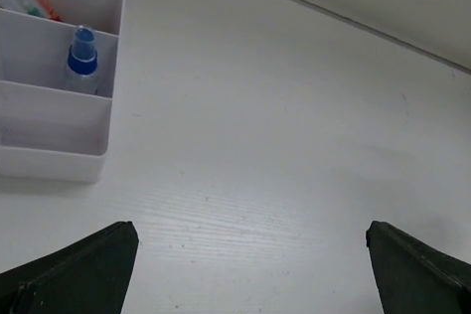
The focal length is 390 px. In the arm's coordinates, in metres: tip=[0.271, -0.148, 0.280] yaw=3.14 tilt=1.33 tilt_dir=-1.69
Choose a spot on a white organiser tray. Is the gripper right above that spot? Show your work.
White organiser tray: pixel (44, 131)
Going straight down, the gripper lands at: (136, 306)
Error right in the image ≈ -0.108 m
Error up in the image ≈ 0.151 m
Image right, in the arm's axes = (cos(yaw), sin(yaw)) = (cos(3.14), sin(3.14)) = (-1.000, 0.002)
Image up, in the arm's axes = (-sin(yaw), cos(yaw)) = (-0.002, -1.000)
Move = error right · image right + error up · image up = -0.108 · (-1.000, 0.002) + 0.151 · (-0.002, -1.000) = (0.108, -0.151) m
New position = tip + move = (0.271, -0.148) + (0.108, -0.151) = (0.379, -0.299) m
Length of the move = √(0.108² + (-0.151)²) = 0.186 m
Lined up (within 0.02 m)? 0.186 ≥ 0.02, so no
